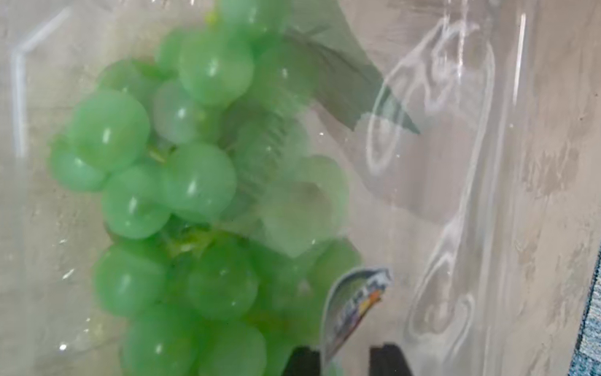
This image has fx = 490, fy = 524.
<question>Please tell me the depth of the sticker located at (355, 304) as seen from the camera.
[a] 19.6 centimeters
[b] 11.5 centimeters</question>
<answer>b</answer>
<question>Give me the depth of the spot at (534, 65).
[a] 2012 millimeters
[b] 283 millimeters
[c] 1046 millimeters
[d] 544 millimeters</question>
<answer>b</answer>
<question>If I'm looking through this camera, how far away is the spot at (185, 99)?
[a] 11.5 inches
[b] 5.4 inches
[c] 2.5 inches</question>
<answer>b</answer>
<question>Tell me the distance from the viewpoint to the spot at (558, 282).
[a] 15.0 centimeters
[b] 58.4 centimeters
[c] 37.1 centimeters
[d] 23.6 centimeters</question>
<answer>c</answer>
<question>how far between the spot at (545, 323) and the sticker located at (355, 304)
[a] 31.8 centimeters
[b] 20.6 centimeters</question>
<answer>a</answer>
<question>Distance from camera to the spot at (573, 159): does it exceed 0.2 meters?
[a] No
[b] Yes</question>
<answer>b</answer>
